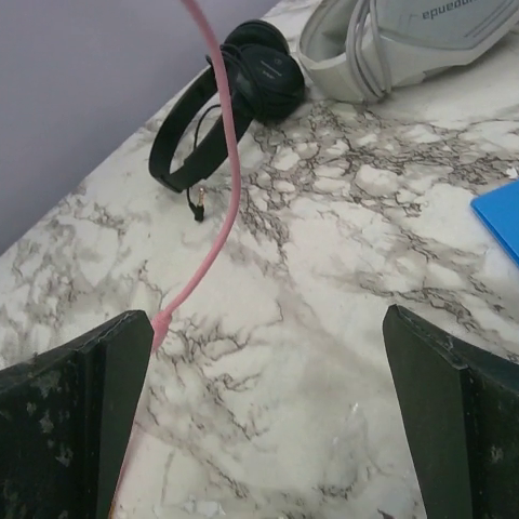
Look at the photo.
Operator: When the wrist drifts right in the image from above the black headphones at x=271, y=84, is it going toward or away from the grey-white headphones at x=416, y=32?
Robot: toward
Operator: To put the grey-white headphones at x=416, y=32 at the image centre by turning the camera, should the camera turn left or right?
Robot: right
